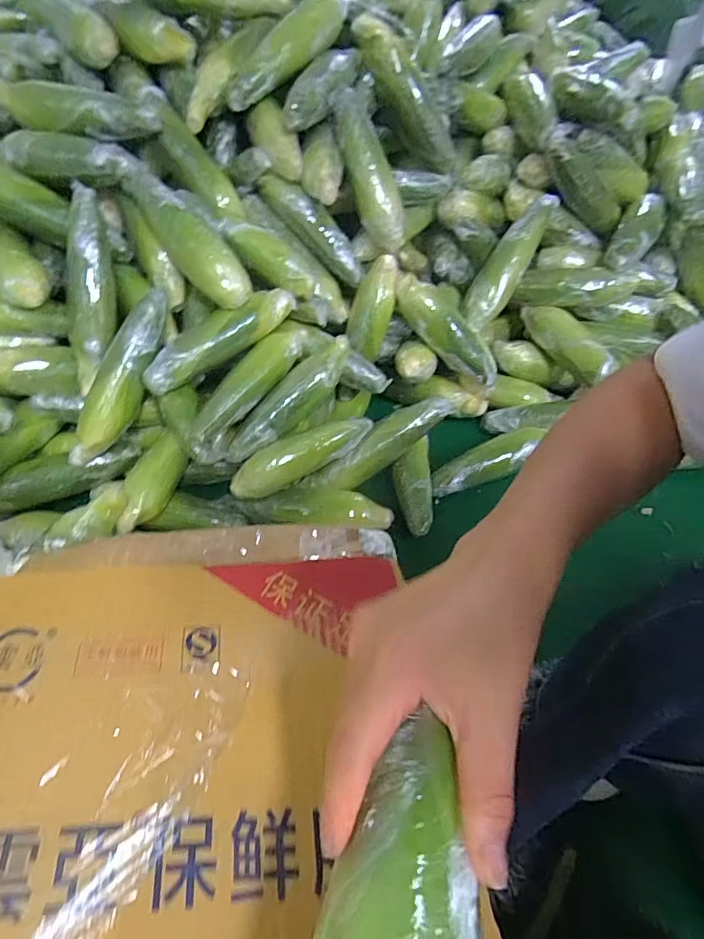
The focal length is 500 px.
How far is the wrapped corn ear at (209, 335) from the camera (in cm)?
70.6
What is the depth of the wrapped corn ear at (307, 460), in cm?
72.8
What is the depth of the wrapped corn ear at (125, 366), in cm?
69.4
